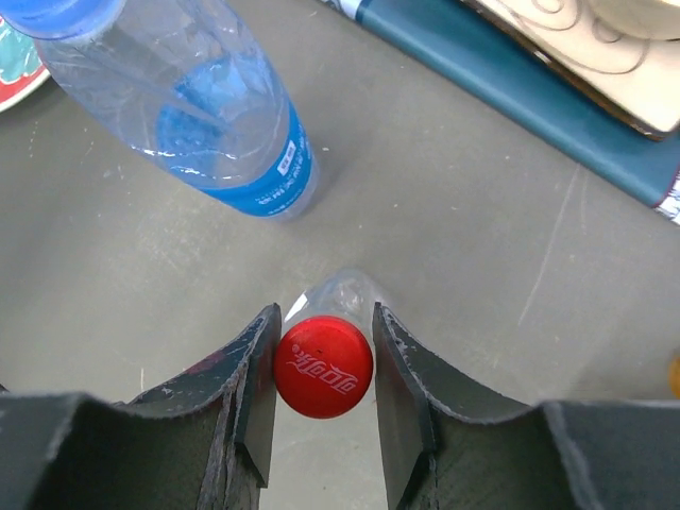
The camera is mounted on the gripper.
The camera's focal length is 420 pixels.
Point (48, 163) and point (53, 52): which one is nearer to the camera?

Point (53, 52)

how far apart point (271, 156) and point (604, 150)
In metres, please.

Roughly 0.215 metres

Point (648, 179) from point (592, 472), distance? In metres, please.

Roughly 0.292 metres

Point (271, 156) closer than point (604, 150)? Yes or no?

Yes

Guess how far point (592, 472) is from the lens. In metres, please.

Roughly 0.031 metres

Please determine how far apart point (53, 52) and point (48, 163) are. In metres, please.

Roughly 0.263 metres

